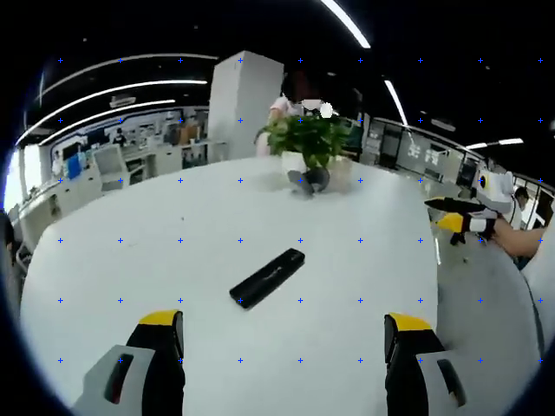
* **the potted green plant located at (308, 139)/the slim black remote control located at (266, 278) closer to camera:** the slim black remote control
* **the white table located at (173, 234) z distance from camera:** 364 millimeters
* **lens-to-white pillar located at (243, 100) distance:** 2319 millimeters
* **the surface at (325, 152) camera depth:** 639 millimeters
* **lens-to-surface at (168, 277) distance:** 256 millimeters
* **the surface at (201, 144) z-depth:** 2302 millimeters
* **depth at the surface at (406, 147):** 4287 millimeters
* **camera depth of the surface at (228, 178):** 755 millimeters
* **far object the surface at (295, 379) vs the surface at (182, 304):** the surface at (182, 304)
